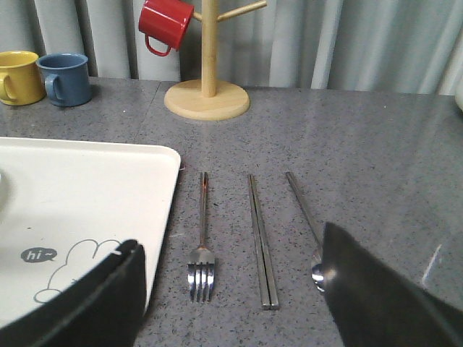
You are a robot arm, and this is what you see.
the fork sideways distance from gripper (centimetres): 3.1 to the left
gripper advance to level with the fork (centimetres): 18.8
